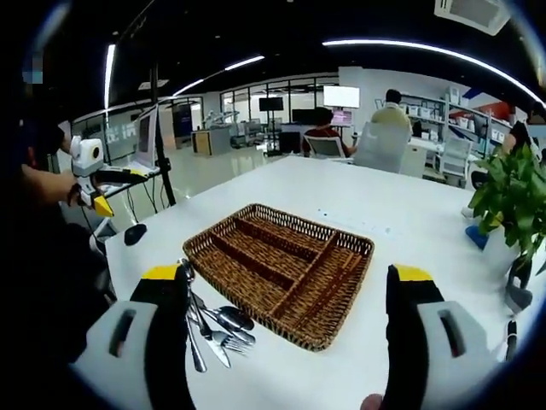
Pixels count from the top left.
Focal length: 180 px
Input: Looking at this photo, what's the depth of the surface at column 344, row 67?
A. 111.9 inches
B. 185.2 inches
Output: B. 185.2 inches
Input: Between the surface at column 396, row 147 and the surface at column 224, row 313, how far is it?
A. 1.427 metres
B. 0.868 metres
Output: A. 1.427 metres
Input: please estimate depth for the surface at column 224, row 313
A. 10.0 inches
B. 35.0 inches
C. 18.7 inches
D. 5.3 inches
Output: A. 10.0 inches
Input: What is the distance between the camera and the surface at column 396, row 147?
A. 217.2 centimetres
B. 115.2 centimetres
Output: B. 115.2 centimetres
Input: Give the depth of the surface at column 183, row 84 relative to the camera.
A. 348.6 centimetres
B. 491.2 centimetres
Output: B. 491.2 centimetres
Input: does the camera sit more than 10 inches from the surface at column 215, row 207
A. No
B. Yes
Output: B. Yes
